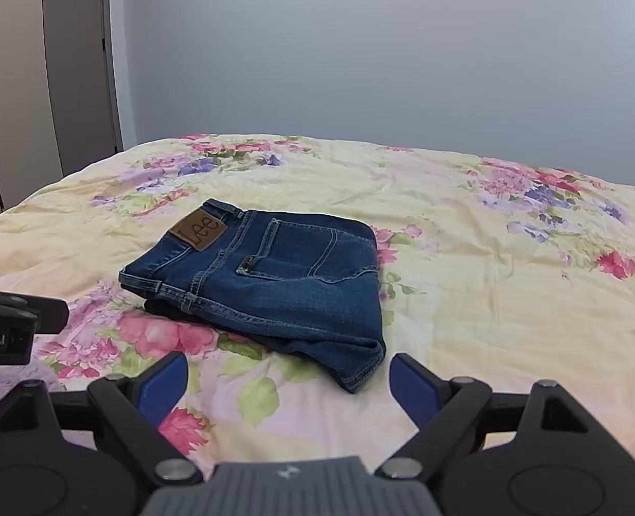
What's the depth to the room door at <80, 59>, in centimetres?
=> 213.5 cm
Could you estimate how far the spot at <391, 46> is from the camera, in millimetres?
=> 1875 mm
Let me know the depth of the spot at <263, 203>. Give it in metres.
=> 0.669 m
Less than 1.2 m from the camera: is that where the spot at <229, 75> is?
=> No
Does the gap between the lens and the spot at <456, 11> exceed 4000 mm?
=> No
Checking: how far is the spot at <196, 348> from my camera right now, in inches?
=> 14.0 in
